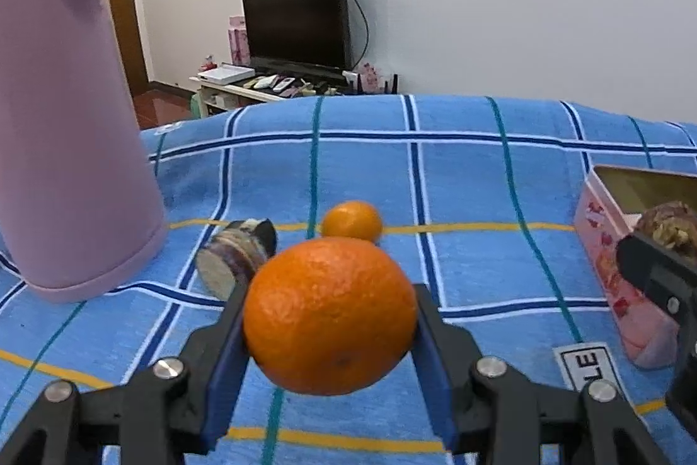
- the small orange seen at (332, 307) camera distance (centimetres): 8.7
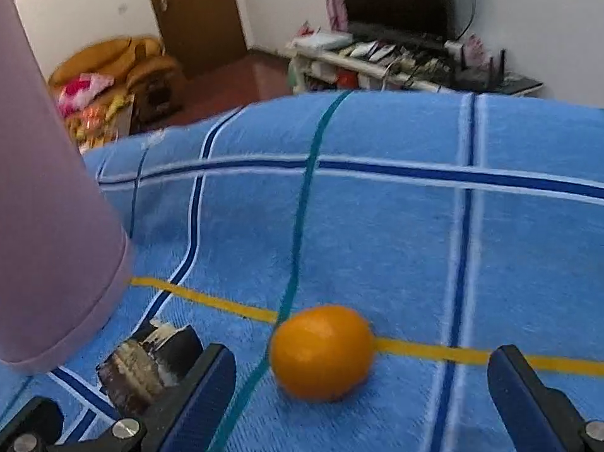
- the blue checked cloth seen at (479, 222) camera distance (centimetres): 16.6
